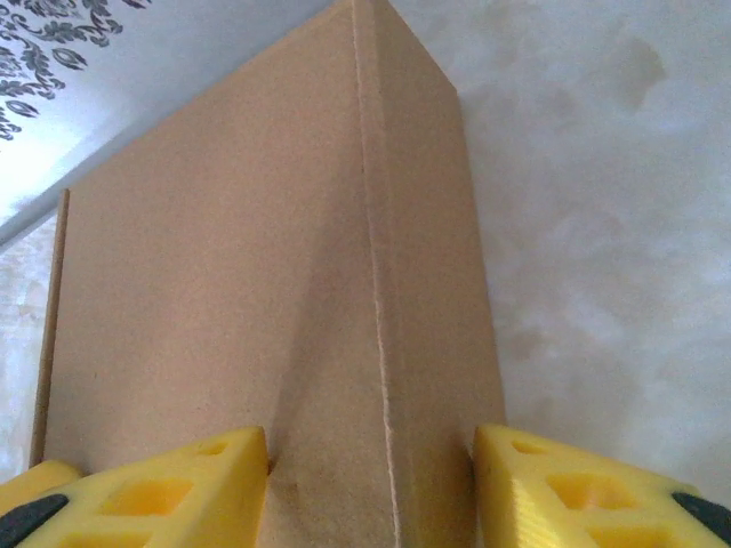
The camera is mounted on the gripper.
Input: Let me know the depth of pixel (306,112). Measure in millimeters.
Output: About 110 millimeters.
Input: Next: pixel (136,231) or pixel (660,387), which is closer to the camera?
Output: Pixel (660,387).
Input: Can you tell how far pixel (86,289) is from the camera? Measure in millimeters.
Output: About 158 millimeters.
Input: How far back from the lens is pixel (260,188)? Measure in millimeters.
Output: About 114 millimeters.
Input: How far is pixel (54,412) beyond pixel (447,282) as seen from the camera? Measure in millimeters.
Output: About 50 millimeters.
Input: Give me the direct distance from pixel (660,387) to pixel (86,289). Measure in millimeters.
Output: About 176 millimeters.
